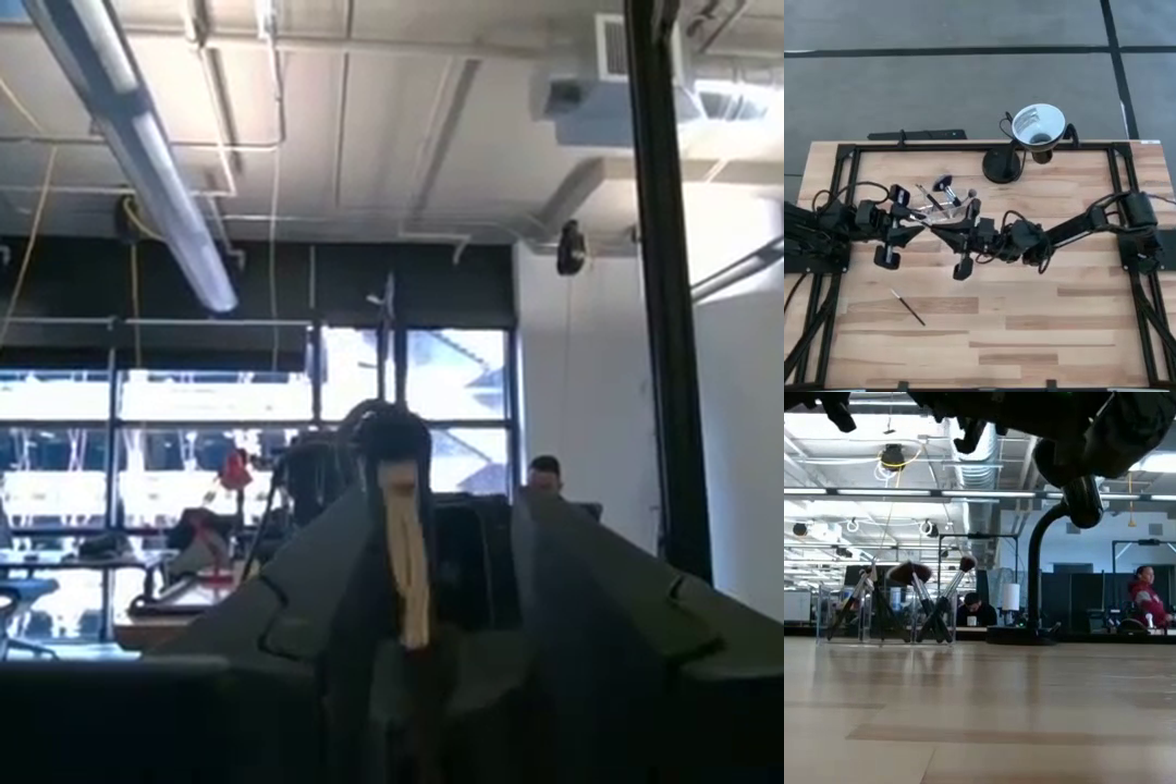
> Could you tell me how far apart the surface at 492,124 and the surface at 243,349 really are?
1.89 m
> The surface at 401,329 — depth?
4.26 m
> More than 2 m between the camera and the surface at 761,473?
yes
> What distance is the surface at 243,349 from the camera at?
4.18 m
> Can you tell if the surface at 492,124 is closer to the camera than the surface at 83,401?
yes
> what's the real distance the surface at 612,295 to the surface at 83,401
3.17 m
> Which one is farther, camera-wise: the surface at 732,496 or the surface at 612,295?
the surface at 612,295
